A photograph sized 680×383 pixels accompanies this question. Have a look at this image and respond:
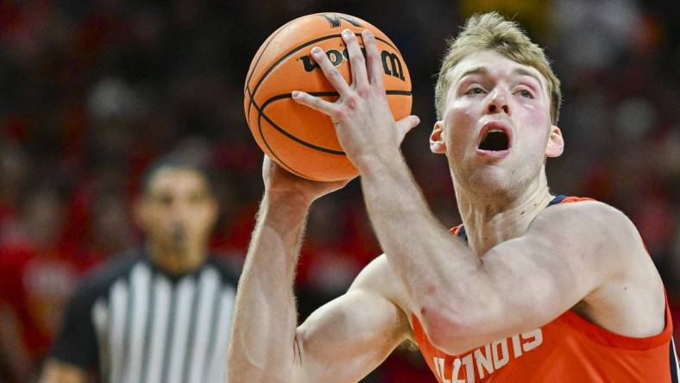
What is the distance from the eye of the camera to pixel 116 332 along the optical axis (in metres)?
10.6

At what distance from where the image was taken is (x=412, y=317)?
6801 mm

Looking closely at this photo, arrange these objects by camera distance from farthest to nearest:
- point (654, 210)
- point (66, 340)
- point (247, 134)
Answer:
point (247, 134)
point (654, 210)
point (66, 340)

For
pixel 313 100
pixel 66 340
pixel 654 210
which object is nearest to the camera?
pixel 313 100

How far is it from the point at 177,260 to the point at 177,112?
32.3ft

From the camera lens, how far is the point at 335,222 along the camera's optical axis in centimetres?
1711

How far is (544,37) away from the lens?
819 inches

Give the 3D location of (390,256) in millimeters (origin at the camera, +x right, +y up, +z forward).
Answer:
(141, -181, 5223)

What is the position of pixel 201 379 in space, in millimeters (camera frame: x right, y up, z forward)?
(-788, -1067, 10664)

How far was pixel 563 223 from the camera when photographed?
551 centimetres

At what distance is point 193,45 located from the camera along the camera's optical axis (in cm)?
2202

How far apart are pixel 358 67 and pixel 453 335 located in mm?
1024

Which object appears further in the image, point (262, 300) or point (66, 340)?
point (66, 340)

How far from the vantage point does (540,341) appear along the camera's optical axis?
5832mm

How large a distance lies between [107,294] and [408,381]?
3684 millimetres

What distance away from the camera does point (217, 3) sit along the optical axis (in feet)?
74.4

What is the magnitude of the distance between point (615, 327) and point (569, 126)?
13756 mm

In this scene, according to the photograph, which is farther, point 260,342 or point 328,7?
point 328,7

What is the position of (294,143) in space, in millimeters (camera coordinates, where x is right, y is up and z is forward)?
(-144, 152, 5969)

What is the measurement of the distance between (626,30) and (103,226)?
698cm

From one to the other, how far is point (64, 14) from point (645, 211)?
906cm

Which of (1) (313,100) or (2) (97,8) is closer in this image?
(1) (313,100)

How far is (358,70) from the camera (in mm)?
5680
